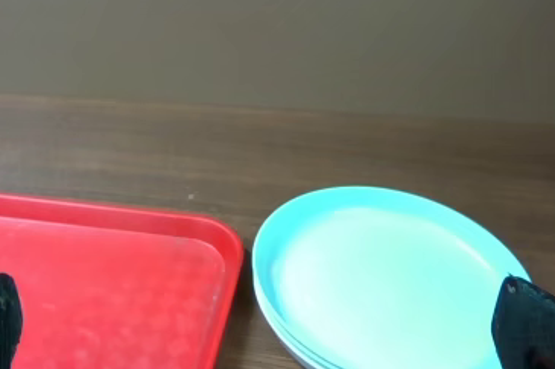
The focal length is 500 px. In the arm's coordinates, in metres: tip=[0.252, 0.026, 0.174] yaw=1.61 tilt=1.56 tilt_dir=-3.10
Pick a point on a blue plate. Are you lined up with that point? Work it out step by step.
Blue plate: at (380, 269)
Where the gripper would land if it went straight down: below the image
Gap right in the image ≈ 0.089 m
Gap up in the image ≈ 0.206 m
Image right, in the arm's axes = (cos(yaw), sin(yaw)) = (cos(1.61), sin(1.61)) = (-0.039, 0.999)
Image up, in the arm's axes = (-sin(yaw), cos(yaw)) = (-0.999, -0.039)
Move = gap right · image right + gap up · image up = 0.089 · (-0.039, 0.999) + 0.206 · (-0.999, -0.039) = (-0.209, 0.081) m
Goal = tip + move = (0.252, 0.026) + (-0.209, 0.081) = (0.043, 0.107) m
Length of the move = √((-0.209)² + 0.081²) = 0.224 m
Lined up (within 0.02 m)? 0.224 ≥ 0.02, so no
